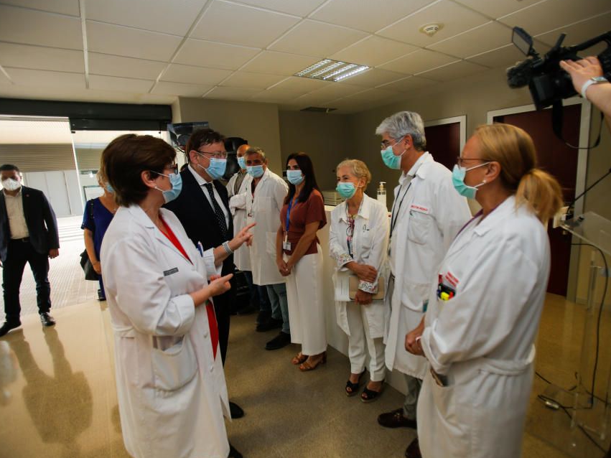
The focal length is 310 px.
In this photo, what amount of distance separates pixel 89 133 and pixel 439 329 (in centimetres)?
593

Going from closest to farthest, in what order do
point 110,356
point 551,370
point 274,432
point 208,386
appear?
point 208,386, point 274,432, point 551,370, point 110,356

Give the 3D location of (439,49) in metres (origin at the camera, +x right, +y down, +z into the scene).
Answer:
(1.40, -1.86, 3.20)

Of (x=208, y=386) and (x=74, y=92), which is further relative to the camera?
(x=74, y=92)

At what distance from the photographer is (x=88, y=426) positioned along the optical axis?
2046mm

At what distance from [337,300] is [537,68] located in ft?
5.04

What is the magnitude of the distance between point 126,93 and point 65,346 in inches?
126

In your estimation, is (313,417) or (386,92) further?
(386,92)

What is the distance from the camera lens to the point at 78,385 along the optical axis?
2487 mm

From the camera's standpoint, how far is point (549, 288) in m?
3.90

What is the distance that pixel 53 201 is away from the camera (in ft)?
31.8

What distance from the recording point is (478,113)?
426 centimetres

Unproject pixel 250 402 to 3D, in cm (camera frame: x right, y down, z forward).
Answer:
(-37, 118, 214)

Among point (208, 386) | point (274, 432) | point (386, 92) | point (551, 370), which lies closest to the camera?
point (208, 386)

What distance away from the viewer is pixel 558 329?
2.88 m

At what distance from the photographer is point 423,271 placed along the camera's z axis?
1555 millimetres

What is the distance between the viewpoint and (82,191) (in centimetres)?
649

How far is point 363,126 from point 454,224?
538cm

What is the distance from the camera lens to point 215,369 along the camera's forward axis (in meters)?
1.35

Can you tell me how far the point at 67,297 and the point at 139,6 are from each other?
4.06 metres

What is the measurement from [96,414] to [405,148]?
2.63m

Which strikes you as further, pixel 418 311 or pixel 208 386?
pixel 418 311

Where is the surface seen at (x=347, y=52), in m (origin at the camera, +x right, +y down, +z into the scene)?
(0.44, -1.81, 3.19)
